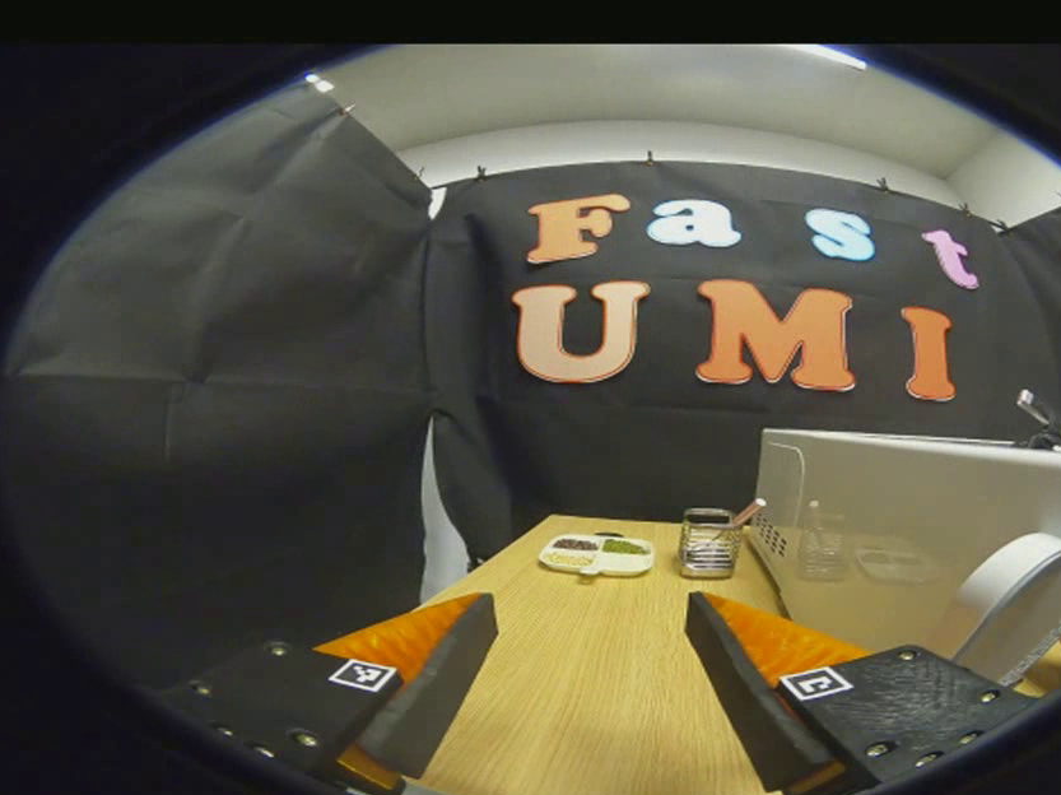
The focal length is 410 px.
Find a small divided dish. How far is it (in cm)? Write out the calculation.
Pixel: (596, 554)
Edge pixels: (539, 554), (654, 554)
Size in pixels = 654 - 539 = 115 px
Actual size ≈ 17.2 cm
Depth = focal length · actual size / size in pixels = 410 · 17.2 / 115 = 61.3 cm
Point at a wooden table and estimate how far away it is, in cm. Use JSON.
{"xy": [590, 715], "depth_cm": 23.0}
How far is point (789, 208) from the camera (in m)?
0.861
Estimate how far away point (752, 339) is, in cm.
85.4
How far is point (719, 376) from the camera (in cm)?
87.1
